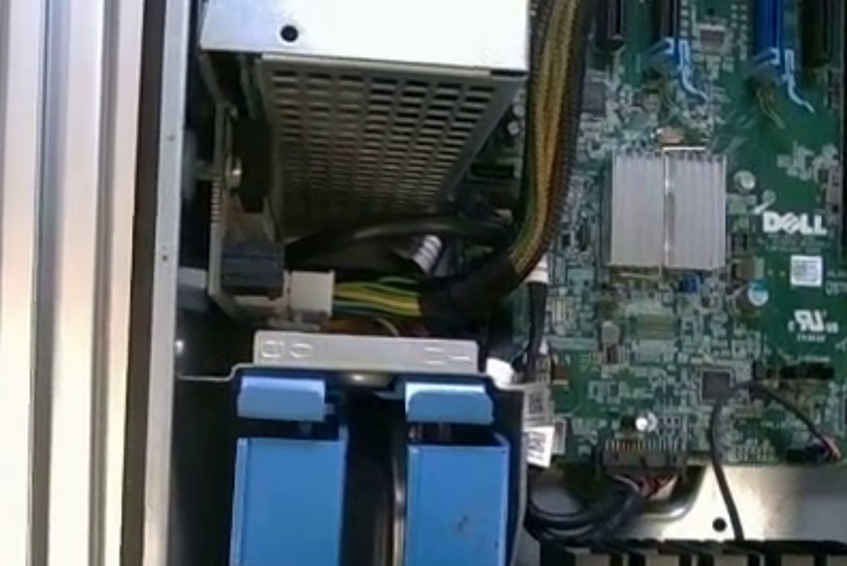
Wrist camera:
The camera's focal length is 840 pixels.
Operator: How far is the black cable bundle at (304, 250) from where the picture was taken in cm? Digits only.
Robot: 22.5
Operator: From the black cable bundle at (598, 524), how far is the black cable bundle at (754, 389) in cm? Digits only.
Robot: 8.1
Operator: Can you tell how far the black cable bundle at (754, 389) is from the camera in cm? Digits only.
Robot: 31.2
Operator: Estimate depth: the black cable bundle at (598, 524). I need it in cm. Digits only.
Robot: 29.3
